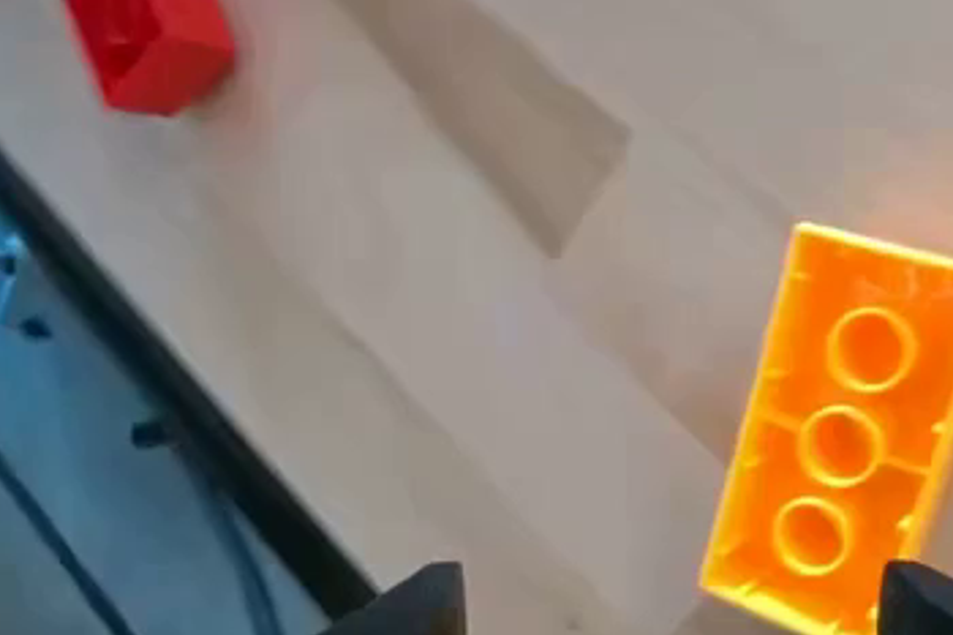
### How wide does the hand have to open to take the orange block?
About 3.2 cm.

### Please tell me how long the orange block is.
It measures roughly 6.3 cm.

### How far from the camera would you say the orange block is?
Roughly 14.0 cm from the viewpoint.

